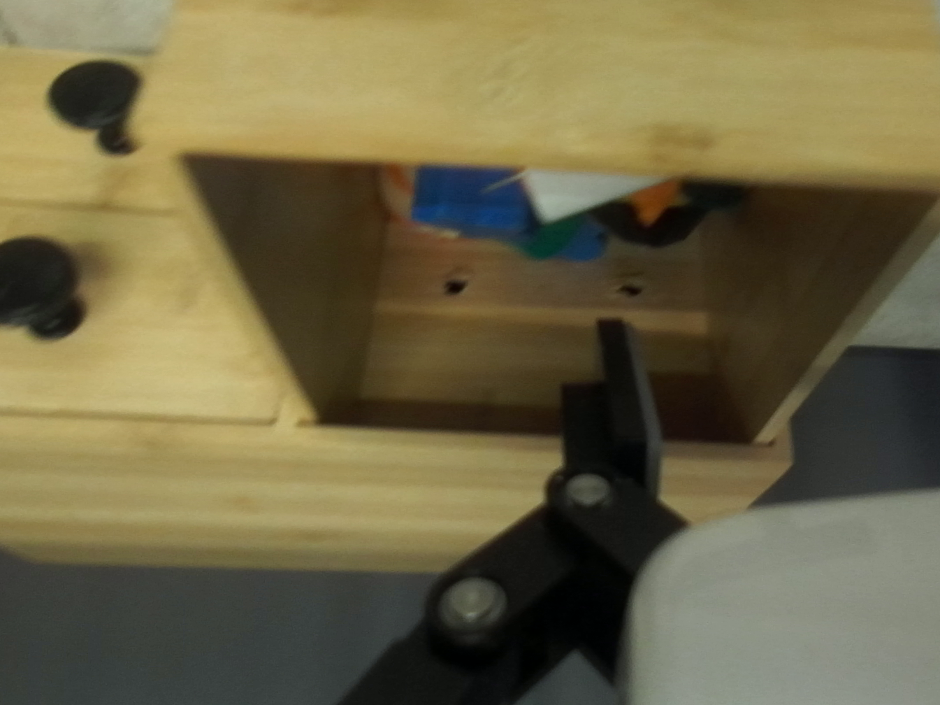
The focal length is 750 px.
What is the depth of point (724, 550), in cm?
7.9
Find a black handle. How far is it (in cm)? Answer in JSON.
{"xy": [94, 89], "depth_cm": 26.4}
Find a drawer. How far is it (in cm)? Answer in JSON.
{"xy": [158, 359], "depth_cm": 24.4}
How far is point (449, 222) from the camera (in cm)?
25.2
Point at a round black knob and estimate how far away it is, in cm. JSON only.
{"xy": [19, 286], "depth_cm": 22.8}
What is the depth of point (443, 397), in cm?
30.3
